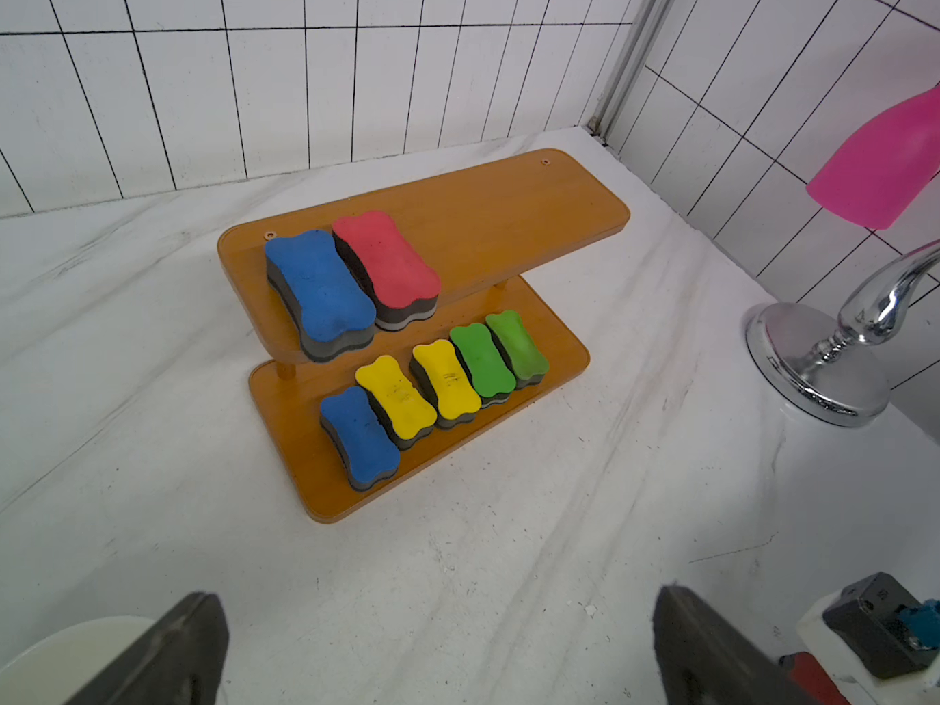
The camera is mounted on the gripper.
fingers to the blue eraser at (368,454) forward along the gripper's pointing direction (centimeters) = 19.7
camera depth of the red eraser at (386,266) (centimeters) = 24.6
sideways offset of the blue eraser at (368,454) from fingertips (centimeters; count right as positive) = -4.0
lateral and vertical end effector move to the red eraser at (386,266) (centimeters; count right and up as positive) = (-2.1, +1.3)
